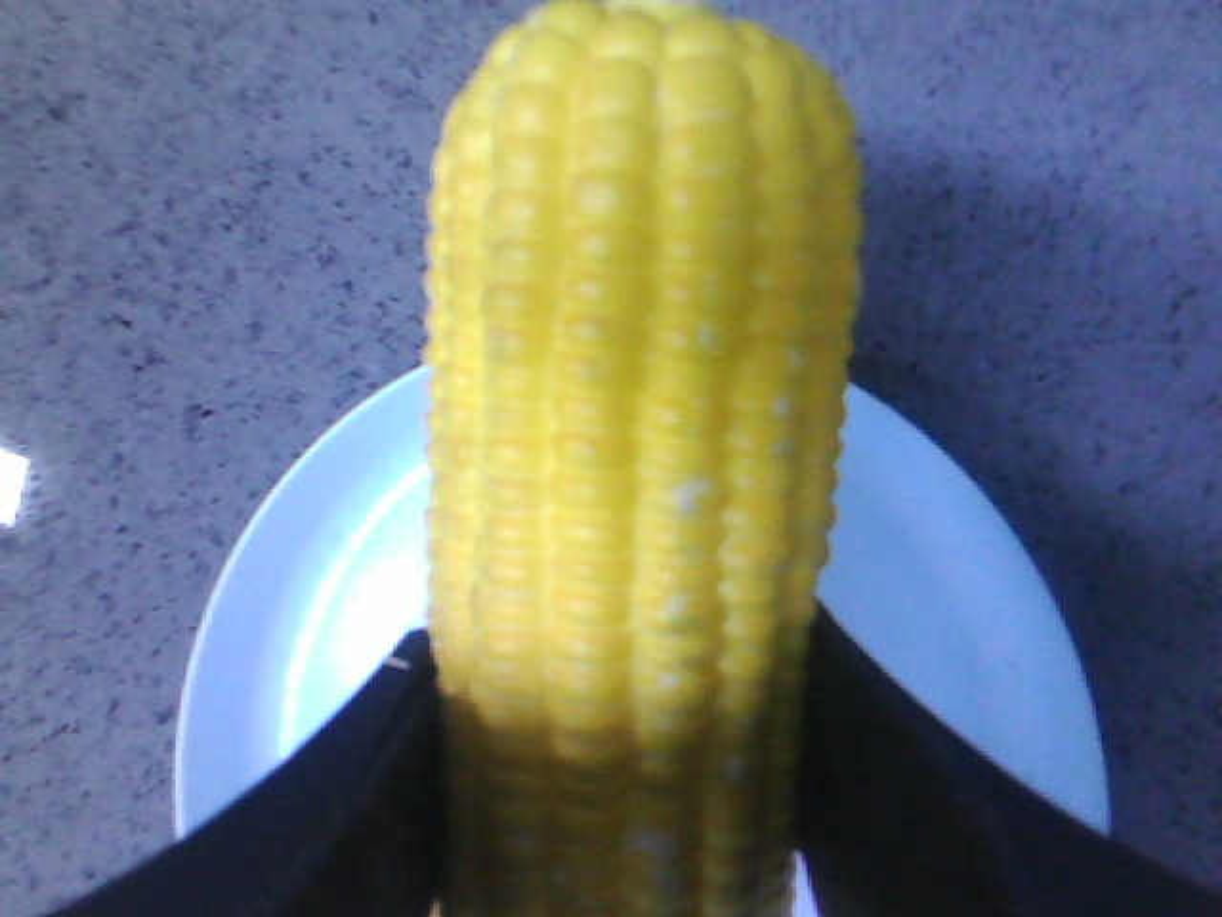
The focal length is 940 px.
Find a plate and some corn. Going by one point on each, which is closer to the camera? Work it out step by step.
Plate: at (930, 581), depth: about 18.9 cm
Corn: at (646, 218), depth: about 8.3 cm
Compare the depths: 8.3 < 18.9
Answer: corn
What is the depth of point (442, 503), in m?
0.10
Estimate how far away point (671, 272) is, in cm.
8.3
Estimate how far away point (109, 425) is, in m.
0.24
